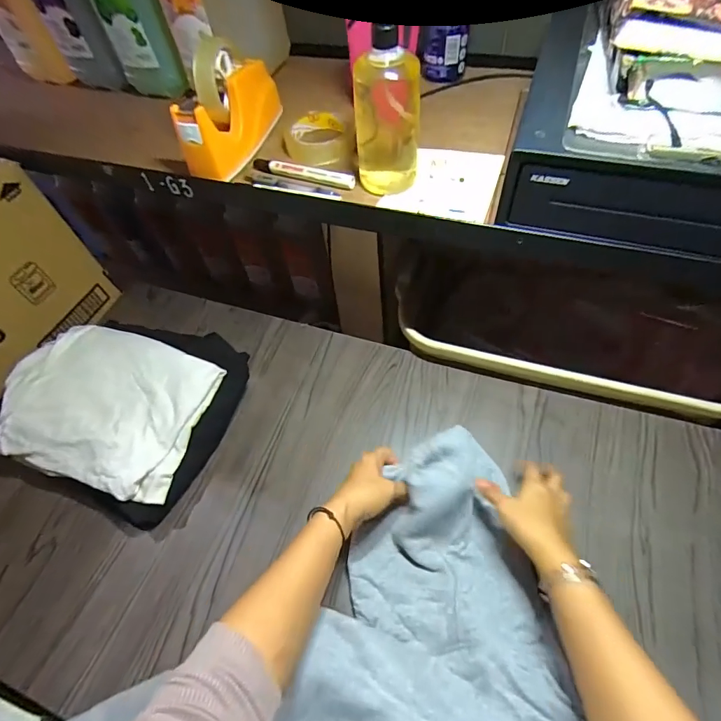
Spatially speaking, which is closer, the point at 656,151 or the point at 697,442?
the point at 656,151

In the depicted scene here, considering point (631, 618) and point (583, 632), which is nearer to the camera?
point (583, 632)

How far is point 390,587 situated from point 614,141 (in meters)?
0.519

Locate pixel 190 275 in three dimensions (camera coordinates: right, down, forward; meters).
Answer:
(-0.457, -0.228, 1.121)

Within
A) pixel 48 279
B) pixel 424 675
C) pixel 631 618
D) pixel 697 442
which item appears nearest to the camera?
pixel 424 675

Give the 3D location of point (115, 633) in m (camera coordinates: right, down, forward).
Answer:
(-0.302, 0.336, 0.515)

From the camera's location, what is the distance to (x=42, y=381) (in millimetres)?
609

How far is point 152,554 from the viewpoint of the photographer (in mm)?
565

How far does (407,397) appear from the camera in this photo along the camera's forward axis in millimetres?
664

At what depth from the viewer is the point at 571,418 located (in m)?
0.620

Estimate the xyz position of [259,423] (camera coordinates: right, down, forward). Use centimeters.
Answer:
(-16.1, 10.1, 66.4)

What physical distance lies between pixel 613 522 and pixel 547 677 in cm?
21.6

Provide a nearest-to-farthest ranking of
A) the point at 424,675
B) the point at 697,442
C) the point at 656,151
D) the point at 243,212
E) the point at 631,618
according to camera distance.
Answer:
the point at 656,151, the point at 424,675, the point at 631,618, the point at 697,442, the point at 243,212

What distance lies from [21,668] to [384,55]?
0.802 metres

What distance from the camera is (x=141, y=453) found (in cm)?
57.0

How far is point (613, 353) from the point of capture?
72.3 cm

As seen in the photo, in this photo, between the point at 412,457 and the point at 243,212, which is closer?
the point at 412,457

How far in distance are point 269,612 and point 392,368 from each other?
0.417 metres

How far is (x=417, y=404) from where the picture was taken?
0.656m

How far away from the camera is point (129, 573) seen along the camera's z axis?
0.554 meters

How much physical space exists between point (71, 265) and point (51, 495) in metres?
0.389

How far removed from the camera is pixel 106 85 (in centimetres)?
74.3

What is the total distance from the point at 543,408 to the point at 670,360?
0.819 feet
